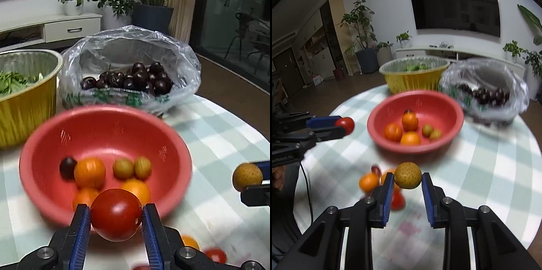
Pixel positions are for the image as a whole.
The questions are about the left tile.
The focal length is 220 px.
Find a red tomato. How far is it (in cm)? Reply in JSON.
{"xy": [116, 219], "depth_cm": 11.6}
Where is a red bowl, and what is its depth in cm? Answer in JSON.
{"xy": [108, 126], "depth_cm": 32.4}
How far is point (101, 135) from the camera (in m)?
0.327
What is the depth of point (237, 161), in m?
0.333
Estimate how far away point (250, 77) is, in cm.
190.7
